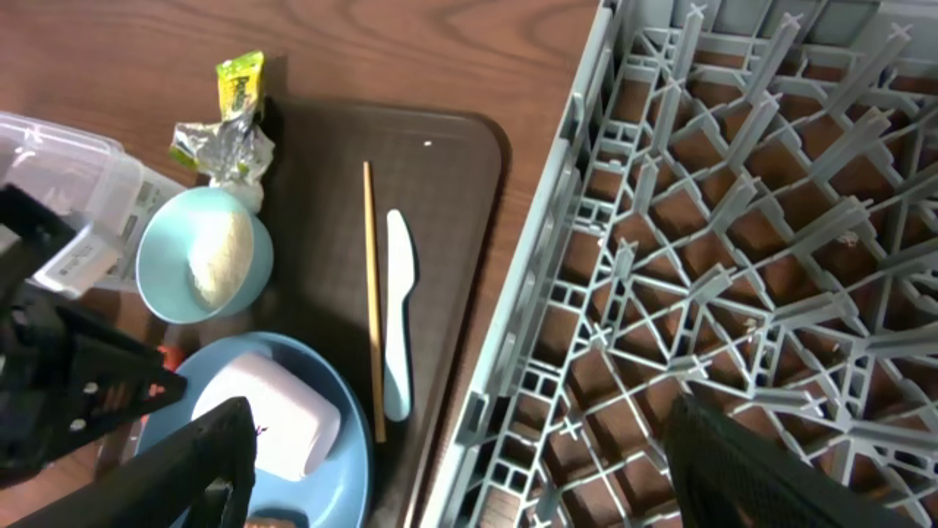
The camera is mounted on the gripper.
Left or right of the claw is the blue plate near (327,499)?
Left.
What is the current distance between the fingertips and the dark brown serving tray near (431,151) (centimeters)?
~35.7 centimeters.
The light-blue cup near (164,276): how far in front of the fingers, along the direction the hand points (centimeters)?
~31.4 centimeters.
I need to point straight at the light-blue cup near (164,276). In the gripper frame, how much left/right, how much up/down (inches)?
Left by 10.9 inches, then down by 4.7 inches.
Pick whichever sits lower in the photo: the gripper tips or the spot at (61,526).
The spot at (61,526).
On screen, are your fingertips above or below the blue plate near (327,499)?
Above.
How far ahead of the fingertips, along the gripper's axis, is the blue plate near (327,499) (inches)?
~7.4 inches.
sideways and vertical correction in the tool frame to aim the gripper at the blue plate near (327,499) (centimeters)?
Left by 10.8 centimeters, then down by 25.2 centimeters.
